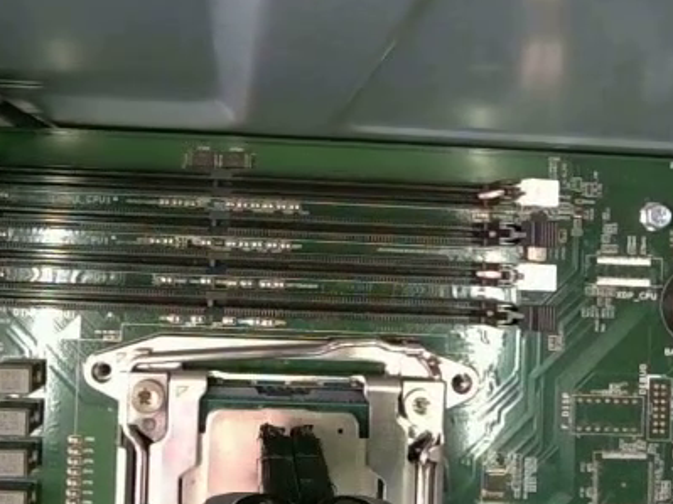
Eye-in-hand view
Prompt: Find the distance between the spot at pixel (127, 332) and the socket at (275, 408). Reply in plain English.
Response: Somewhere around 4 cm.

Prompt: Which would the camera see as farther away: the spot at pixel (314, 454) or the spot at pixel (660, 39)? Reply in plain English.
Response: The spot at pixel (314, 454) is more distant.

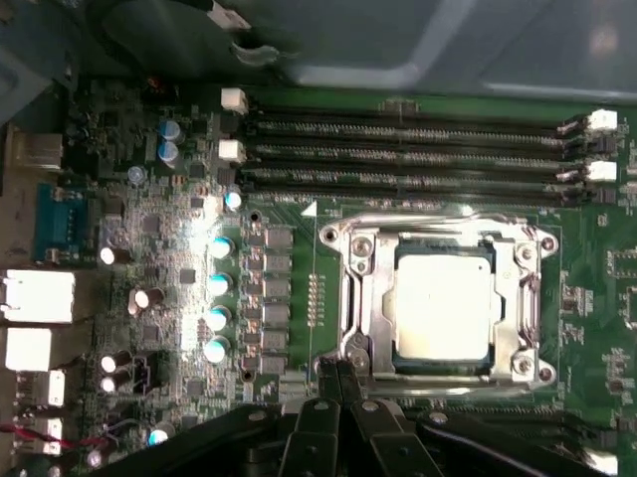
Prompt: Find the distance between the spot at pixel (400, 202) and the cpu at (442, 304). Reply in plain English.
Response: Somewhere around 5 cm.

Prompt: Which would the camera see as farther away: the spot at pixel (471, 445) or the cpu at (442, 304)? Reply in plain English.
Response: The cpu at (442, 304) is more distant.

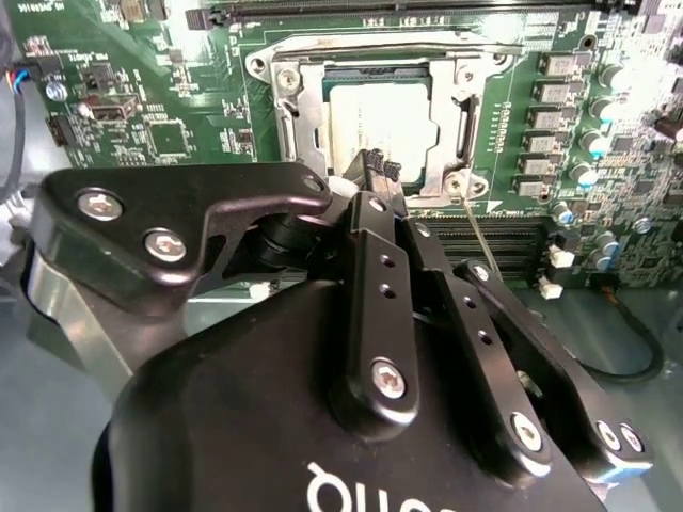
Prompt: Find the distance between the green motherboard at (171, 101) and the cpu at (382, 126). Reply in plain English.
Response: Somewhere around 9 cm.

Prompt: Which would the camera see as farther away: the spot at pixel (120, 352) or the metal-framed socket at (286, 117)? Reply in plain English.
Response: The metal-framed socket at (286, 117) is more distant.

